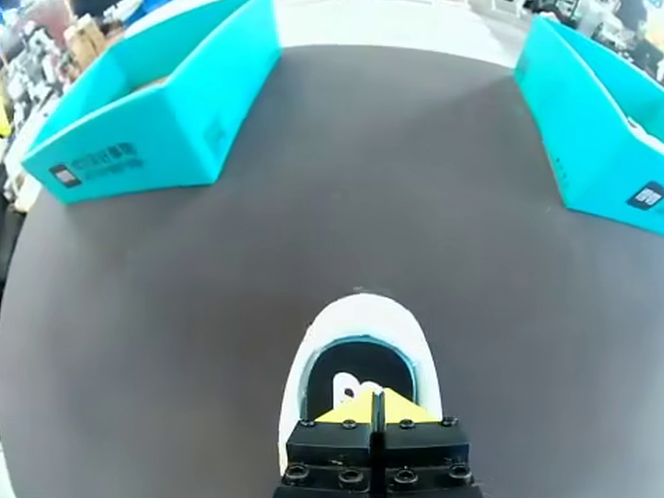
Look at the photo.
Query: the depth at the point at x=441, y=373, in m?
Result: 0.213 m
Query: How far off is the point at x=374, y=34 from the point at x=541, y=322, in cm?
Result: 55.5 cm
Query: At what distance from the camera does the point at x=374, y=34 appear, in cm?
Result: 45.3 cm
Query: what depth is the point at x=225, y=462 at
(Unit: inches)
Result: 7.7 in
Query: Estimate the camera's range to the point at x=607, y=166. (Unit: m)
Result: 0.189 m
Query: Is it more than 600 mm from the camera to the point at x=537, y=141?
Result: no
